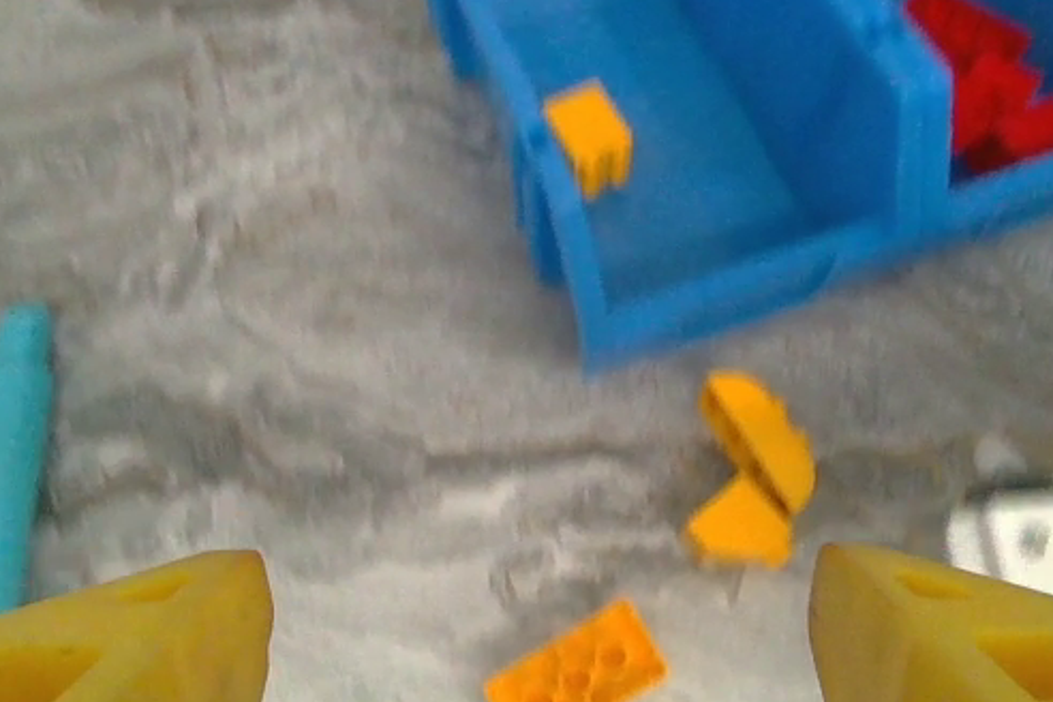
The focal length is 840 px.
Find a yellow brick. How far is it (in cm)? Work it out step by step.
Location: (587, 125)
Endpoints: (570, 87), (618, 186)
Span in the image = √((618 - 570)² + (186 - 87)²) = 110 px
Actual span ≈ 5.5 cm
Depth = focal length × actual span / span in the image = 840 × 5.5 / 110 = 42.0 cm
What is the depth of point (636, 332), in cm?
34.0
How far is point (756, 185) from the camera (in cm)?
43.1
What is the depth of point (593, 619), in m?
0.32
